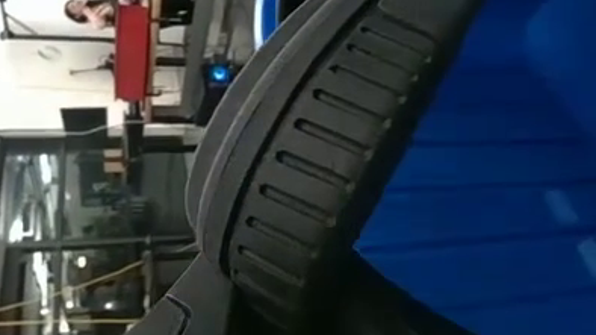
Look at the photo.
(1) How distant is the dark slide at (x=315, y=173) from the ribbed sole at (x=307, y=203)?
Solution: approx 5 millimetres
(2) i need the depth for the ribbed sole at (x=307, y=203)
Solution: That's 76 millimetres.
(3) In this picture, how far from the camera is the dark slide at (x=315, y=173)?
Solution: Somewhere near 76 millimetres.
